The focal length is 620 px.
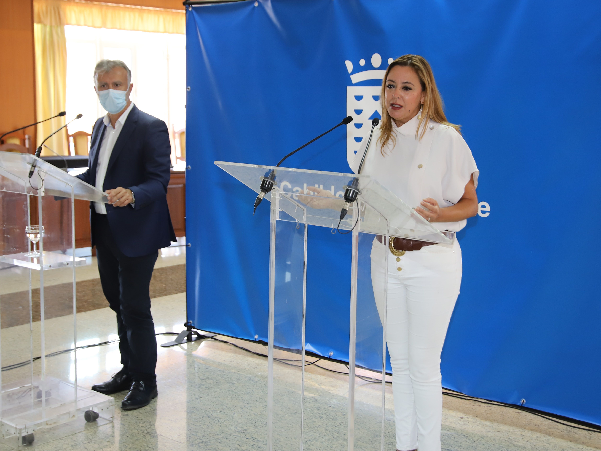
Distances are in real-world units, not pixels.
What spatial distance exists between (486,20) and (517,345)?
1.52m

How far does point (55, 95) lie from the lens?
9509mm

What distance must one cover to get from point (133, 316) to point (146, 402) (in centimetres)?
43

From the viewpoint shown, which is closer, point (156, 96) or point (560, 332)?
point (560, 332)

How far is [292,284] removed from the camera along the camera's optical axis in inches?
80.6

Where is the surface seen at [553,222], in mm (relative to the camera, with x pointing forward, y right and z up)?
(2783, 1130, 15)

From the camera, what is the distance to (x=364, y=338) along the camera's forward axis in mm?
2002

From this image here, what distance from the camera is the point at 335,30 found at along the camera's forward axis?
10.8 ft

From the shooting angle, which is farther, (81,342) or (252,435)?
(81,342)

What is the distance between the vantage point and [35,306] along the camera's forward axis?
2.75 meters

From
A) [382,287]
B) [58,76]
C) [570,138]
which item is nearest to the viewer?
[382,287]

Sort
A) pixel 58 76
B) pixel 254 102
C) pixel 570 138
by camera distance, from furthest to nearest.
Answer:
pixel 58 76 → pixel 254 102 → pixel 570 138

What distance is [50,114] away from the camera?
9555 mm

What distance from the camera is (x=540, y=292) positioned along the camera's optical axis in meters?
2.84

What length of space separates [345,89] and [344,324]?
1246 mm

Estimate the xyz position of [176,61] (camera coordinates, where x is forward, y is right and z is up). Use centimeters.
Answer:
(1095, -220, 290)

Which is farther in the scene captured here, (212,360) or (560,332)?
(212,360)

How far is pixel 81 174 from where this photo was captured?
316 centimetres

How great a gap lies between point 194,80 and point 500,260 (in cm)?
213

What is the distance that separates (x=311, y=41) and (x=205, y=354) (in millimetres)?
1952

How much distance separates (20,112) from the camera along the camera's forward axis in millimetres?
8212

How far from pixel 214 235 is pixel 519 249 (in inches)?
72.2

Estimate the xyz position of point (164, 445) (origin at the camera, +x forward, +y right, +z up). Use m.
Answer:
(2.65, -0.58, -0.94)
